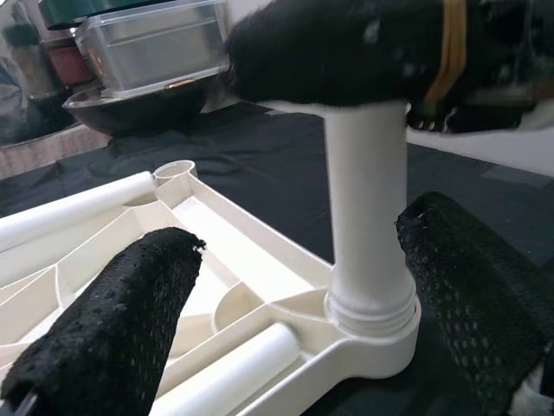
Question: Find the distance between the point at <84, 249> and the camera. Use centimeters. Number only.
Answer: 33.2

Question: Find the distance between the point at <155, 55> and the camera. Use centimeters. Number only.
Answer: 69.9

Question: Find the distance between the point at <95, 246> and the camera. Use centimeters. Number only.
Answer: 33.8

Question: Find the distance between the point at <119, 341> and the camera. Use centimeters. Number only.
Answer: 5.9

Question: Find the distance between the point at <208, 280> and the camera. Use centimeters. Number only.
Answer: 28.4

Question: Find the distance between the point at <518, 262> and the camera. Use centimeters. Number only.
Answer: 6.5

